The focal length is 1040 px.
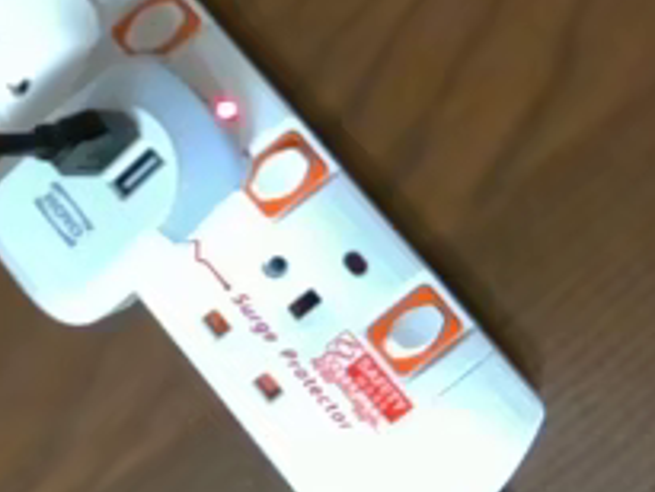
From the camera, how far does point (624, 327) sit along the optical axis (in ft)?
0.986

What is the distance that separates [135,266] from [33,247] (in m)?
0.027

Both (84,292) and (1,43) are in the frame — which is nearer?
(84,292)

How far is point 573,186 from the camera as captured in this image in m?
0.300

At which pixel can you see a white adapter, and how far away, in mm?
[71, 228], 258 mm

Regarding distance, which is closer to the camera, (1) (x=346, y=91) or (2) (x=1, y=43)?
(2) (x=1, y=43)

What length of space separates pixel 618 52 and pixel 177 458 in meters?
0.167

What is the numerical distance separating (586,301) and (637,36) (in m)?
0.070

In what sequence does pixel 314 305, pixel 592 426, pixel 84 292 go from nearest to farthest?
1. pixel 84 292
2. pixel 314 305
3. pixel 592 426

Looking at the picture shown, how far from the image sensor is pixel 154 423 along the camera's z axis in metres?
0.317

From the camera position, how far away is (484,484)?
11.14 inches

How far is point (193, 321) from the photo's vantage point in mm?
288

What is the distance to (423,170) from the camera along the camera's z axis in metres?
0.305

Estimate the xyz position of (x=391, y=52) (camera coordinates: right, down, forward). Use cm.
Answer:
(1.6, -5.4, 30.4)

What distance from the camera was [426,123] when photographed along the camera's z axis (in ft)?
0.997

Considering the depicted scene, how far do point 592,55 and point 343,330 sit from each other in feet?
0.320

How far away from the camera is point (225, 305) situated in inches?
11.25

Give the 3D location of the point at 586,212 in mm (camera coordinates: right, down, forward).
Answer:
(66, -9, 301)
